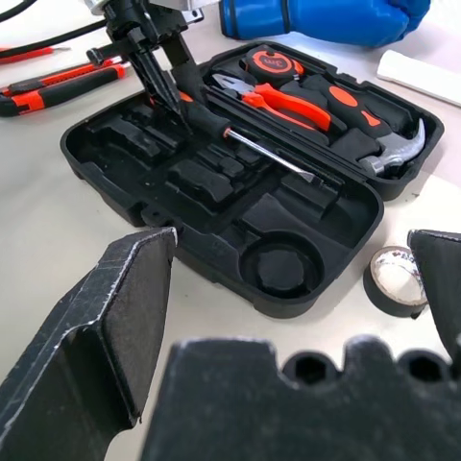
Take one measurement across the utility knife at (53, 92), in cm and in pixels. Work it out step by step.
Actual size ≈ 2.9 cm
Edge pixels: (49, 74), (57, 104)
Apparent size = √((57 − 49)² + (104 − 74)²) = 31 px
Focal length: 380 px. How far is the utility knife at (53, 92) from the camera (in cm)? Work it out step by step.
Distance from the camera = focal length × actual size ÷ apparent size = 380 × 2.9 ÷ 31 = 35.5 cm
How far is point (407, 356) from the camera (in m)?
0.05
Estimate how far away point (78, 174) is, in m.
0.31
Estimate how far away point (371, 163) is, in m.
0.32
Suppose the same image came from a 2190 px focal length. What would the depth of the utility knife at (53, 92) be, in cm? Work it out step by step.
Distance from the camera = focal length × actual size ÷ apparent size = 2190 × 2.9 ÷ 31 = 204.9 cm
